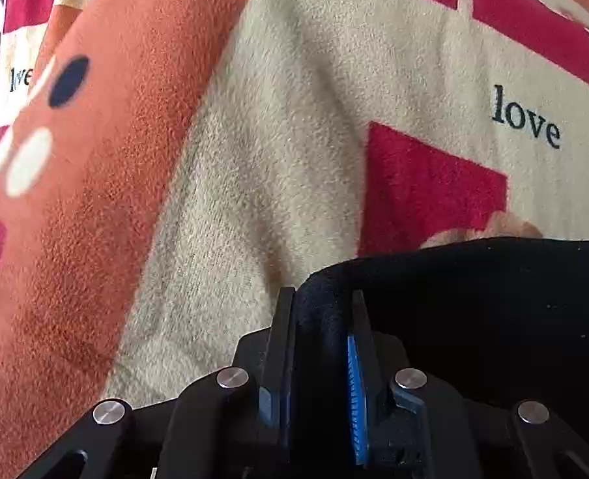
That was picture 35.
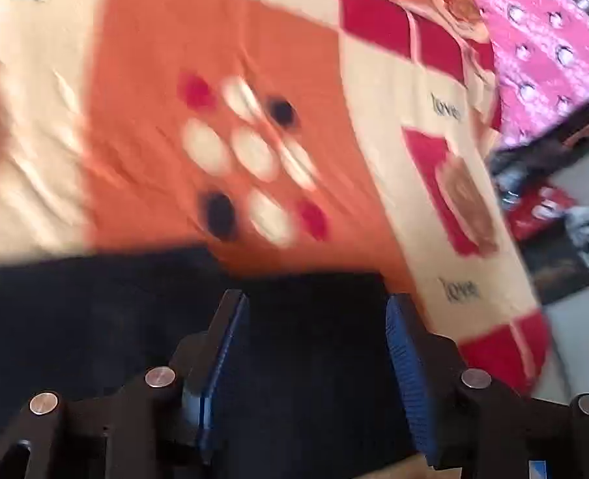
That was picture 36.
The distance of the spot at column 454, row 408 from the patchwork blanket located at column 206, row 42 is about 0.320 metres.
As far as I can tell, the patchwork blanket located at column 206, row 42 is 0.299 metres from the camera.
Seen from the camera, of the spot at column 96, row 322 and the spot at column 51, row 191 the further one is the spot at column 51, row 191.
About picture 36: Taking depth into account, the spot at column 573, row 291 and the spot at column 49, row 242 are 1.882 metres apart.
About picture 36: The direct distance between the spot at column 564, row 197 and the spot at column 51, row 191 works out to 1.955 metres.
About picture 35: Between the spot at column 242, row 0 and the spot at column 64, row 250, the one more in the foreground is the spot at column 64, row 250.
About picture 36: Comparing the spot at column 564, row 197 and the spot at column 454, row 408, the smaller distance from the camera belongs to the spot at column 454, row 408.
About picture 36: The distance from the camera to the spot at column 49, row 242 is 0.184 metres.
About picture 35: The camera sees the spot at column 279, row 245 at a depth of 0.174 metres.
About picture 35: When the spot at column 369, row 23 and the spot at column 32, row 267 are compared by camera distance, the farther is the spot at column 369, row 23.
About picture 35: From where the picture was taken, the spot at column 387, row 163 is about 0.195 metres away.
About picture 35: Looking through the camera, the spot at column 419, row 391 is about 0.077 metres away.
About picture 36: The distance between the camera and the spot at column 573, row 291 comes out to 1.460 metres.
